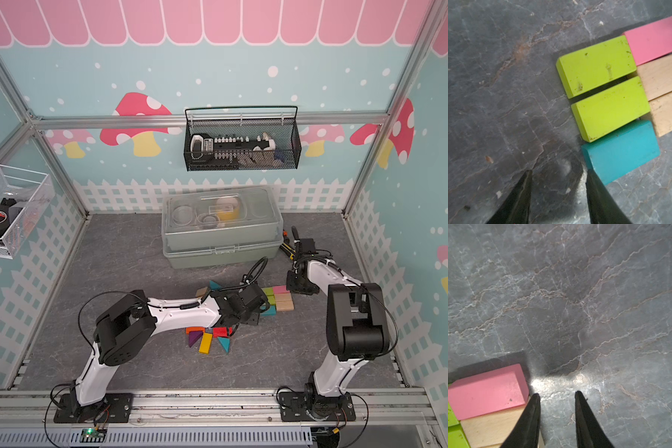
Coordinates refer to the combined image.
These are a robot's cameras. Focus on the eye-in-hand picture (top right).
Is the separation between the teal bar @ (621, 151) and the tool tip below 0.03 m? Write 1 for yes and 0 for no.

0

Robot: what's my move to the pink bar @ (654, 38) in my own frame, on all axes in metres?

right by 0.085 / up by 0.090 / forward by 0.062

